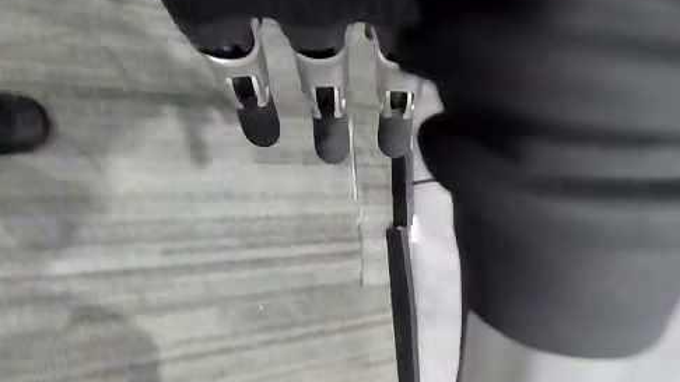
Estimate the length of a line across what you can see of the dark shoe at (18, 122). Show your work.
Real size ≈ 6.4 cm
Opposite edges: (17, 95), (20, 153)
Size in pixels = √((20 - 17)² + (153 - 95)²) = 58 px
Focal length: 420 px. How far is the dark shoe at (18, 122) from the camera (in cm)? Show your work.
Depth = focal length · real size / size in pixels = 420 · 6.4 / 58 = 46.3 cm
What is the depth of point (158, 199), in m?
0.550
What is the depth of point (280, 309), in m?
0.637
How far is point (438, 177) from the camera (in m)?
0.064
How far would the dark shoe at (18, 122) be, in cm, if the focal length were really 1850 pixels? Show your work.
Depth = focal length · real size / size in pixels = 1850 · 6.4 / 58 = 204.1 cm
